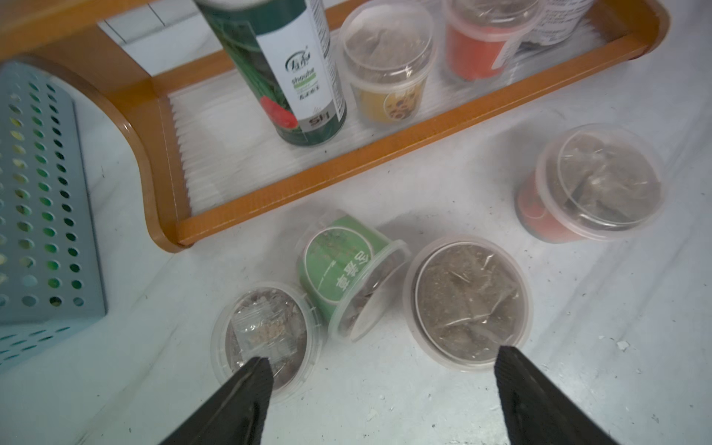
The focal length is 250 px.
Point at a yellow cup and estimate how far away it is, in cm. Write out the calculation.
Position in the image: (386, 69)
Edge pixels: (344, 65), (434, 58)
Size in pixels = √((434 − 344)² + (65 − 58)²) = 90 px
Actual size ≈ 6.6 cm
Distance from the camera = focal length × actual size / size in pixels = 250 × 6.6 / 90 = 18.3 cm
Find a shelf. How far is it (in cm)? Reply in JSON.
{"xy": [347, 169], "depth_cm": 22.4}
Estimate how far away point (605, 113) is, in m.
0.240
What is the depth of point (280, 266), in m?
0.225
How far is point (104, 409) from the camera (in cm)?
20.5
